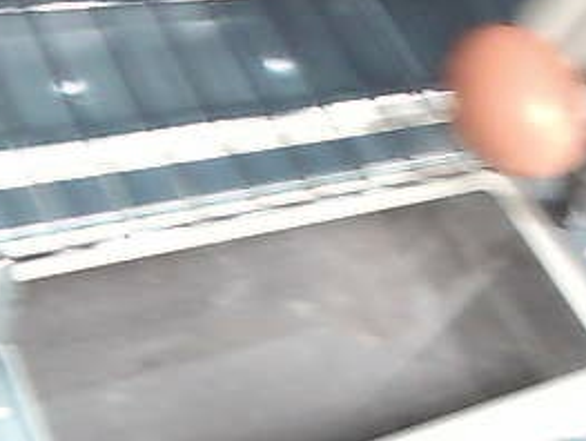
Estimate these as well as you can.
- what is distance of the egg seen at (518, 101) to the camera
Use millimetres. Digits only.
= 403
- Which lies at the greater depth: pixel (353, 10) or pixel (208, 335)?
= pixel (353, 10)
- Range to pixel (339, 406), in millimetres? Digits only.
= 390
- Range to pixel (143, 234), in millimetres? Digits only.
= 370
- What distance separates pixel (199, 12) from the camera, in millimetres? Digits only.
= 469
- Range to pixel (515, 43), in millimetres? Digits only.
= 414
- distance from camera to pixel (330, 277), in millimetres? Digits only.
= 429
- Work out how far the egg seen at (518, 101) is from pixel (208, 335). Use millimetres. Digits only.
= 148
